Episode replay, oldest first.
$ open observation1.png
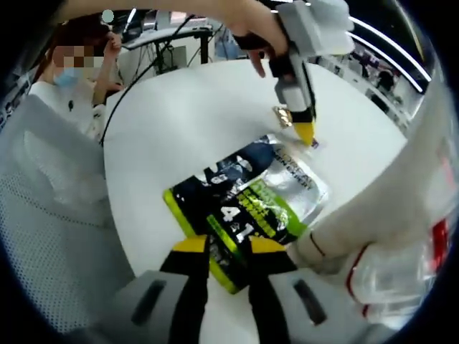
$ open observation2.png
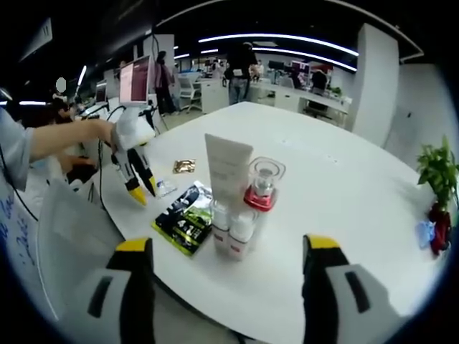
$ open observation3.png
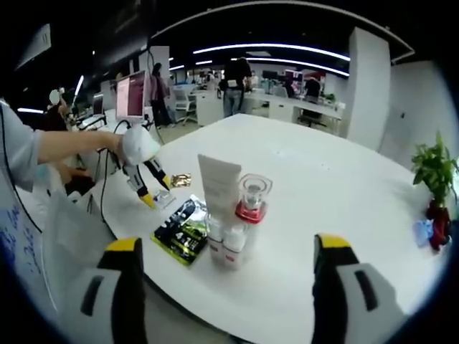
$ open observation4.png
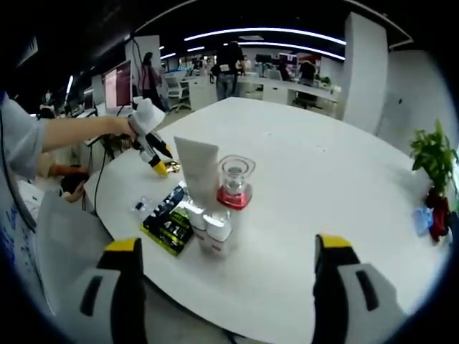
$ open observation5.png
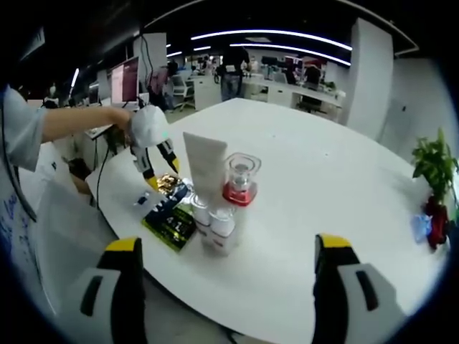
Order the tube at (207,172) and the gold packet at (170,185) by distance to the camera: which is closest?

The tube

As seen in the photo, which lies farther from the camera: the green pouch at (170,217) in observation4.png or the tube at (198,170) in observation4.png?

The green pouch

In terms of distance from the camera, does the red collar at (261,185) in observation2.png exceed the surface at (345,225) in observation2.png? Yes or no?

No

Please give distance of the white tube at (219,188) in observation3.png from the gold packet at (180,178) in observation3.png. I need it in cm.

29.3 centimeters

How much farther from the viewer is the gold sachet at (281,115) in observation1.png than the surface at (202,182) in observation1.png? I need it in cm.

7.8 centimeters

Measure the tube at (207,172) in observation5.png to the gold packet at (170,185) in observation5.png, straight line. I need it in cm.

22.0 centimeters

